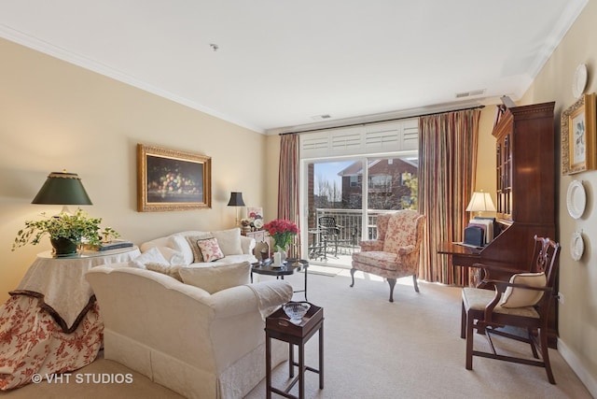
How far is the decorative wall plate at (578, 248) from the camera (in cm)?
202.9
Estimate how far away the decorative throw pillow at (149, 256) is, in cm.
236.3
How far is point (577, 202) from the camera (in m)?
2.045
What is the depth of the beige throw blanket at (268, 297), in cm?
185.1
